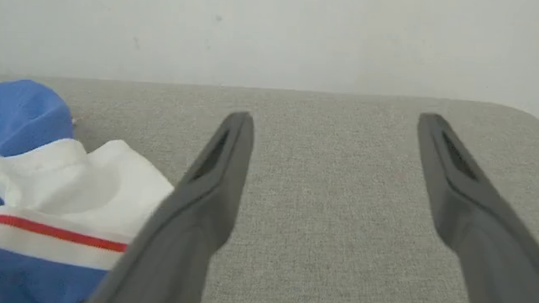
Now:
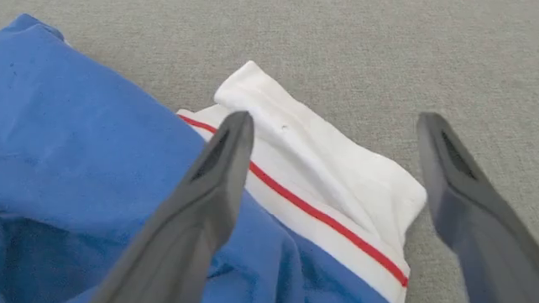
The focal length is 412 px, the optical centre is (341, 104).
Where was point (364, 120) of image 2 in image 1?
[380, 253]
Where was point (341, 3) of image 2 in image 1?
[358, 136]
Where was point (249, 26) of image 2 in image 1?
[273, 152]
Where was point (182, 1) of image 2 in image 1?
[212, 124]
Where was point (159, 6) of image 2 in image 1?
[190, 127]
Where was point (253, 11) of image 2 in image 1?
[276, 138]
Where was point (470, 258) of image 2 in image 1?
on the gripper
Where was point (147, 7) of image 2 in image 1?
[179, 128]
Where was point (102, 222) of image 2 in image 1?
out of view
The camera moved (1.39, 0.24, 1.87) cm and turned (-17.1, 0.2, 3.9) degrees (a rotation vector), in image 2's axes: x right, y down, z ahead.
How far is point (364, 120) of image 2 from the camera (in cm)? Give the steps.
In image 1: (380, 253)
Lens distortion: small
Without the rotation = (380, 253) rotated by (17.1, -0.2, -3.9) degrees = (382, 121)
Parallax in x = 382 - 364 = 18 px
Pixels from centre = 382 - 341 = 41 px
Depth = (focal length * move right - pixels from centre * move ahead) / parallax = (412 * 1.39 - 41 * 1.87) / 18 = (572.68 - 76.67) / 18 = 496.01 / 18 = 27.6 cm
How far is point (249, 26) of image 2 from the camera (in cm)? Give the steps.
In image 1: (273, 152)
Lens distortion: small
Without the rotation = (273, 152) rotated by (17.1, -0.2, -3.9) degrees = (270, 33)
Parallax in x = 270 - 249 = 21 px
Pixels from centre = 270 - 341 = -71 px
Depth = (focal length * move right - pixels from centre * move ahead) / parallax = (412 * 1.39 - (-71) * 1.87) / 21 = (572.68 - (-132.77)) / 21 = 705.45 / 21 = 33.6 cm
